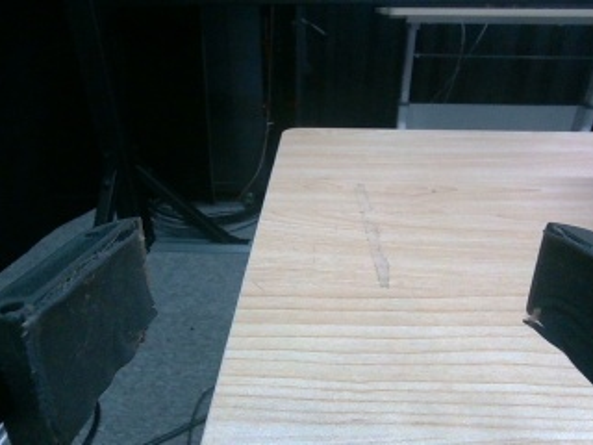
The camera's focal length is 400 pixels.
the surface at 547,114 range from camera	1.2 m
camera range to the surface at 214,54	1.2 m
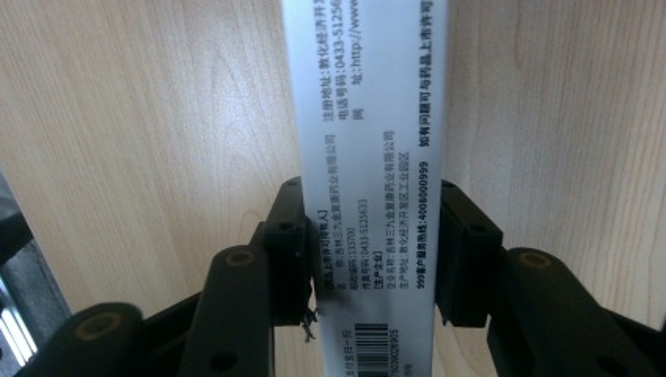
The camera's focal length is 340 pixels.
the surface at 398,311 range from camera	0.1 m
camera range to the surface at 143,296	0.2 m
